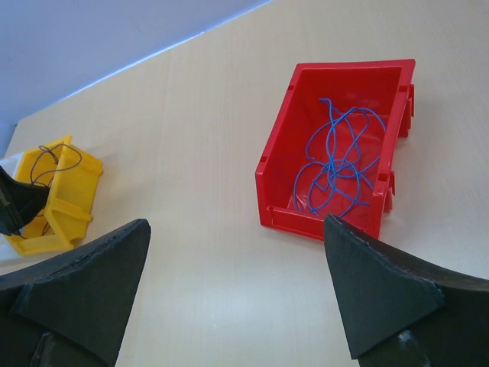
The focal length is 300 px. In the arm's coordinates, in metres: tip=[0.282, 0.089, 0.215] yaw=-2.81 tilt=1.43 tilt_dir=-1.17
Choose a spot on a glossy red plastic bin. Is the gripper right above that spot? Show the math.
Glossy red plastic bin: pixel (377, 86)
Where the gripper would land: (327, 293)
Offset right in the image ~ 0.094 m
Offset up in the image ~ 0.183 m
Image right, in the arm's axes = (cos(yaw), sin(yaw)) = (cos(-2.81), sin(-2.81)) = (-0.946, -0.326)
Image up, in the arm's axes = (-sin(yaw), cos(yaw)) = (0.326, -0.946)
Move = offset right * image right + offset up * image up = 0.094 * (-0.946, -0.326) + 0.183 * (0.326, -0.946) = (-0.029, -0.204) m
Goal = tip + move = (0.282, 0.089) + (-0.029, -0.204) = (0.253, -0.115) m
Length of the move = sqrt((-0.029)**2 + (-0.204)**2) = 0.206 m
Lined up (within 0.02 m)? 0.206 >= 0.02, so no
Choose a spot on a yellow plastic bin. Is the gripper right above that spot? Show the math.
Yellow plastic bin: pixel (62, 223)
Where the gripper would land: (327, 293)
Offset right in the image ~ -0.359 m
Offset up in the image ~ 0.121 m
Image right, in the arm's axes = (cos(yaw), sin(yaw)) = (cos(-2.81), sin(-2.81)) = (-0.946, -0.326)
Image up, in the arm's axes = (-sin(yaw), cos(yaw)) = (0.326, -0.946)
Move = offset right * image right + offset up * image up = -0.359 * (-0.946, -0.326) + 0.121 * (0.326, -0.946) = (0.379, 0.003) m
Goal = tip + move = (0.282, 0.089) + (0.379, 0.003) = (0.661, 0.092) m
Length of the move = sqrt(0.379**2 + 0.003**2) = 0.379 m
Lined up (within 0.02 m)? 0.379 >= 0.02, so no
